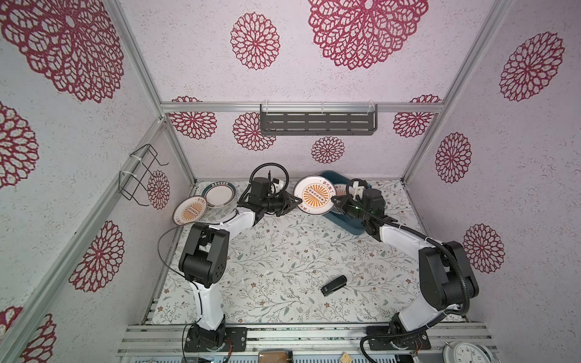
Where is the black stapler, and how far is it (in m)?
(341, 282), 0.848 m
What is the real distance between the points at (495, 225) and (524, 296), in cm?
21.6
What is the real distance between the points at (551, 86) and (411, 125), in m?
0.477
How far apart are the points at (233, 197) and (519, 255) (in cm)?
110.1
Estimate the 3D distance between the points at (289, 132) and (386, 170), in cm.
63.7
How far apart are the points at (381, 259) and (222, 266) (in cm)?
68.6
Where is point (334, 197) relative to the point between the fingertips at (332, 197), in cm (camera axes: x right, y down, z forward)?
0.7, -0.1, -1.4
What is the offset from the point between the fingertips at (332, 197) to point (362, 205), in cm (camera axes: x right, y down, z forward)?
7.0, 2.9, -15.7
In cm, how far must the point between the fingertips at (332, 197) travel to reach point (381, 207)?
23.0
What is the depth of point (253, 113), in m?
0.992
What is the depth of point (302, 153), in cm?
116.8
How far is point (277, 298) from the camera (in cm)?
84.5
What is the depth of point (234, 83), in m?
0.897
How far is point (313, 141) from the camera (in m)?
1.120
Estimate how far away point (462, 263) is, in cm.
48.4
